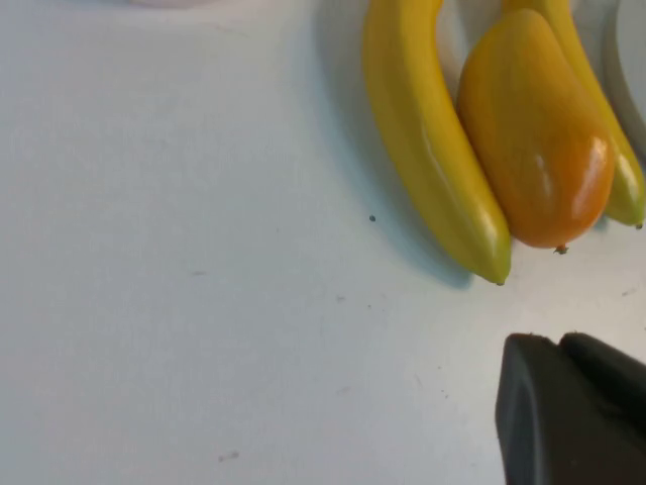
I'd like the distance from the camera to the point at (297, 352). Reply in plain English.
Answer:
Depth: 27.9 cm.
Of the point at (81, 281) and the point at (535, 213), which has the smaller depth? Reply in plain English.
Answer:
That's the point at (81, 281).
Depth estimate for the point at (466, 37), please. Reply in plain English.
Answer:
Maybe 36.7 cm.
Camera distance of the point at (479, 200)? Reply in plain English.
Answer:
I'd say 29.4 cm.
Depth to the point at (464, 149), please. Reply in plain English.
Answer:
Depth: 29.7 cm.
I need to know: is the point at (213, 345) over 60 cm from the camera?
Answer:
nope
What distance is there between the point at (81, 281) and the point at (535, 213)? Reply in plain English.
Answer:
Straight line: 20.5 cm.
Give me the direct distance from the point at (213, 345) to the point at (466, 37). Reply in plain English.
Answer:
My estimate is 23.7 cm.
